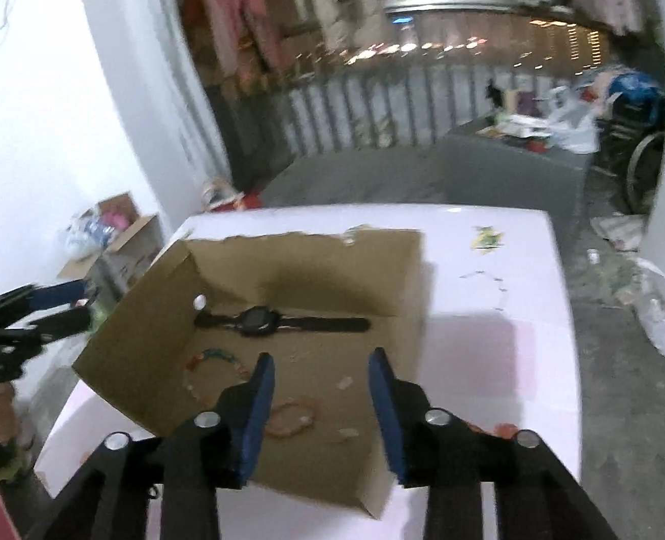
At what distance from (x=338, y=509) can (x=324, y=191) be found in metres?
1.782

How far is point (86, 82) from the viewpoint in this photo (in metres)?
0.830

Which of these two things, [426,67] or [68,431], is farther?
[426,67]

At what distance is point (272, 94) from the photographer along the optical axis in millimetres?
2143

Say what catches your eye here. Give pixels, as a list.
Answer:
- smaller pink bracelet (293, 418)

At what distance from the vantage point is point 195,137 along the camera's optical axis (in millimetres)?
1265

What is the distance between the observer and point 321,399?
0.285 metres

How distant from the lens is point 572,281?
0.879 meters

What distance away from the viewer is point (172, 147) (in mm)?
1240

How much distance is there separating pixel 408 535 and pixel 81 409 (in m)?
0.461

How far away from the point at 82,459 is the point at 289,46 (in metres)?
2.440

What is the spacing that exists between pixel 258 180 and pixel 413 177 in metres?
1.059

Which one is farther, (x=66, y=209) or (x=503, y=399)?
(x=66, y=209)

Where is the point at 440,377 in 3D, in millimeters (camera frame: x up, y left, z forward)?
(-102, -105, 275)

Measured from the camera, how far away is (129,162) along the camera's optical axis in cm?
108.9

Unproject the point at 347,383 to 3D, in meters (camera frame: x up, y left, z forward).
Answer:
(-0.111, -0.016, 0.292)

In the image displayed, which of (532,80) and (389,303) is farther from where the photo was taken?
(532,80)

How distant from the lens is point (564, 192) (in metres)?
0.760
